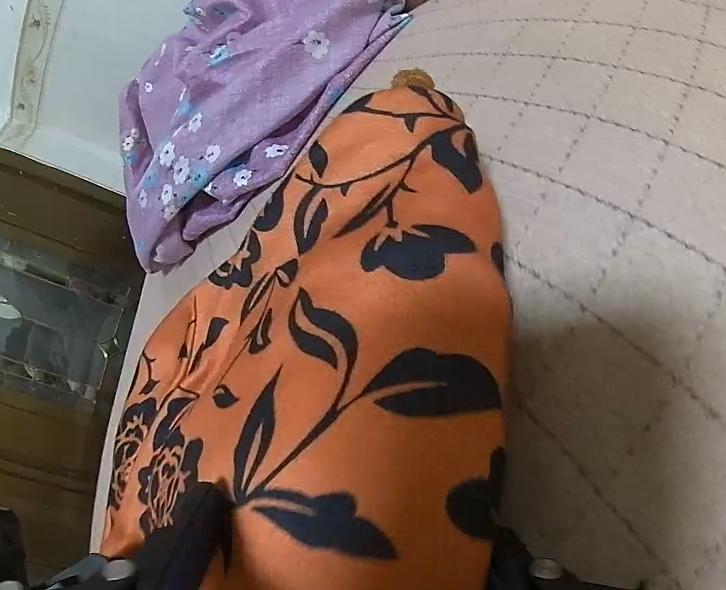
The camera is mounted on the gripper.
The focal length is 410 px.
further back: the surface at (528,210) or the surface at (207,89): The surface at (207,89)
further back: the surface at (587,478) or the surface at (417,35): The surface at (417,35)
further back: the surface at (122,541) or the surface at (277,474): The surface at (122,541)
